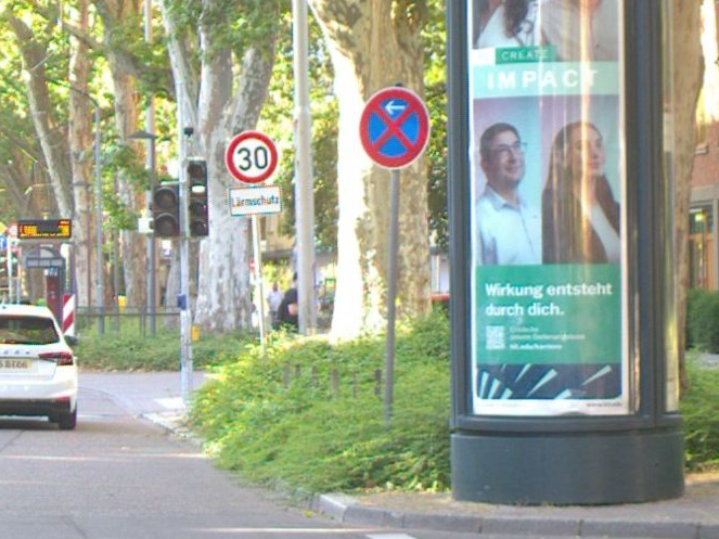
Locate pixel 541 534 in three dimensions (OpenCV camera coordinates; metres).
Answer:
(1.13, 1.64, 23.26)

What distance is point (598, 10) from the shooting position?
24105 mm

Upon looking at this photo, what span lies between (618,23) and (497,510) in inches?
126

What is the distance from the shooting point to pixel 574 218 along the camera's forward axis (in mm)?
24141

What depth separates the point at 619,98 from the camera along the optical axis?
2410 centimetres

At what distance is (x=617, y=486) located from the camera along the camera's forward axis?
79.0 feet

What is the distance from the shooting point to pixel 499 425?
24.3 meters

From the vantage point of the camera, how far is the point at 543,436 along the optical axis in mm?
24226

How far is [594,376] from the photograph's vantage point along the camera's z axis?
24097mm

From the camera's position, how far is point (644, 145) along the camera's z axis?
24114mm

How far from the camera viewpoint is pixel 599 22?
24.1 m

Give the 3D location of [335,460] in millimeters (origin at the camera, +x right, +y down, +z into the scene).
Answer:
(-174, 1423, 27865)

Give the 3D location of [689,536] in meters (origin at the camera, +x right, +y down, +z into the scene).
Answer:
(1.99, 1.60, 22.66)

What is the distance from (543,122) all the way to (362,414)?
228 inches

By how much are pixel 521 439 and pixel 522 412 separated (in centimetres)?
17
